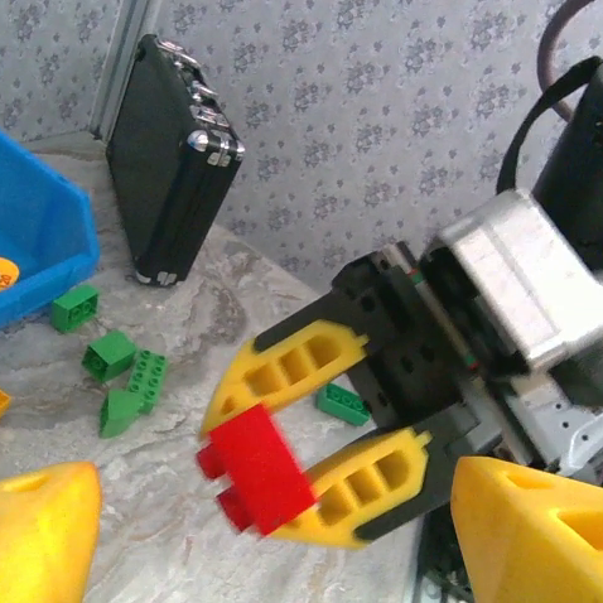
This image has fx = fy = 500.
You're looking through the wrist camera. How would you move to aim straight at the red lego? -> 0.1 centimeters to the left and 4.2 centimeters down
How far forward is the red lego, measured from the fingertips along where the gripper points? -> 3.8 centimeters
